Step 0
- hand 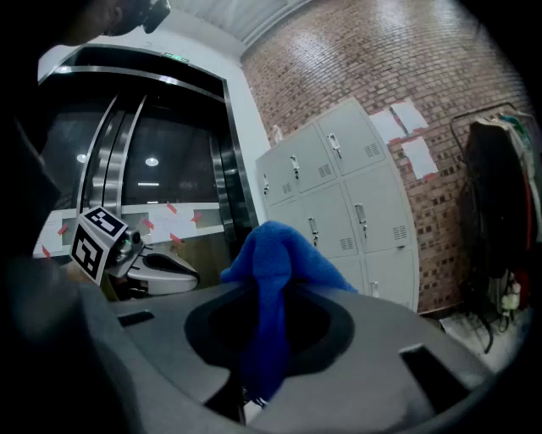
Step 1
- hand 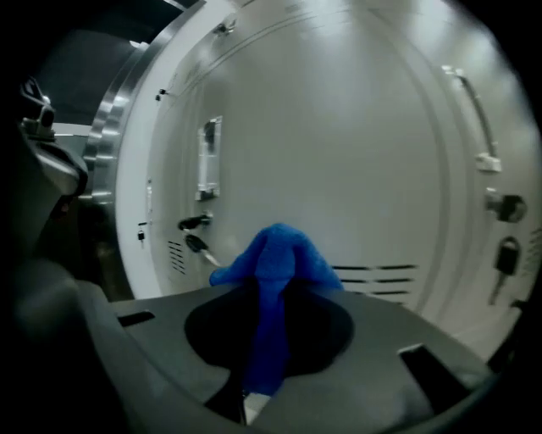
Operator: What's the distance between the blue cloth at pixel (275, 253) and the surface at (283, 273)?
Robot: 1.5 cm
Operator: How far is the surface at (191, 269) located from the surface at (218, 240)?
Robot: 9.6 cm
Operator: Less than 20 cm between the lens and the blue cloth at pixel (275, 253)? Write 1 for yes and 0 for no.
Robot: 1
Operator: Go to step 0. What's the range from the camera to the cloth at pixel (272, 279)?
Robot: 8.7 cm
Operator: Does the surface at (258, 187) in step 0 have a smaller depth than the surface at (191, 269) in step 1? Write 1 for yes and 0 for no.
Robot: 0
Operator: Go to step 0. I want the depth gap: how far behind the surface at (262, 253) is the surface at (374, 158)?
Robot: 42.9 cm
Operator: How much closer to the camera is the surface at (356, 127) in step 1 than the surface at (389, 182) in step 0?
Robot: 41.7 cm
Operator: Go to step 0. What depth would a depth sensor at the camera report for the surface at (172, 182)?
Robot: 78.8 cm
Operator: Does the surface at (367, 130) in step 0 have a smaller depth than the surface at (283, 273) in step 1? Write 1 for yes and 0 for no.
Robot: 0
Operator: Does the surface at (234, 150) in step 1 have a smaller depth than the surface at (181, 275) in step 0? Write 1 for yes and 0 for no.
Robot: 1
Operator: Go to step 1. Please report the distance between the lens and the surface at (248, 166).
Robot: 11.2 cm
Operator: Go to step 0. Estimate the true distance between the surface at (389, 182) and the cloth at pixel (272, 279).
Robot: 73.1 cm
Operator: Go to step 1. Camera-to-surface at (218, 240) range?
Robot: 13.6 cm
